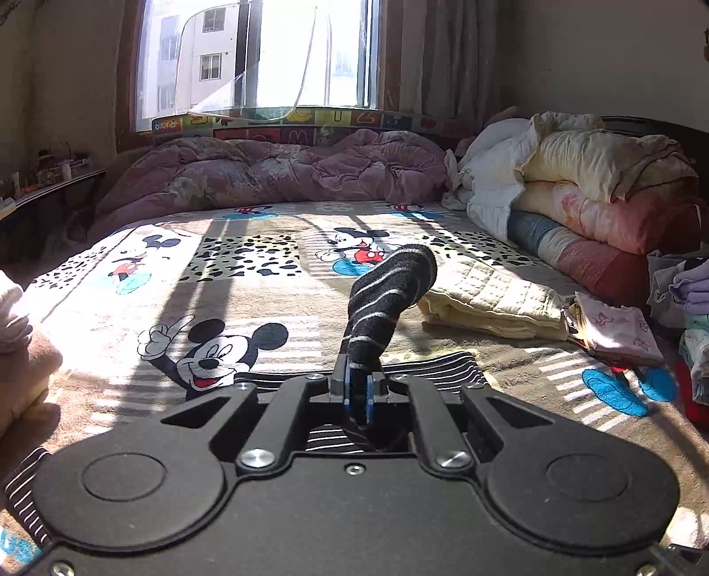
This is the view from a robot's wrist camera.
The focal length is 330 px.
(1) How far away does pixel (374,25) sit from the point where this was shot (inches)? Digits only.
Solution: 54.2
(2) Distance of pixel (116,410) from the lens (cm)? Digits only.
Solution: 29.9
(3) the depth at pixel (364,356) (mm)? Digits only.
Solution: 122
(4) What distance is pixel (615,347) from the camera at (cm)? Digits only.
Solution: 42.3
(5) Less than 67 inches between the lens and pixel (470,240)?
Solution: yes
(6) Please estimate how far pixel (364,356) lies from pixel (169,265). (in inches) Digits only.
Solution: 28.9
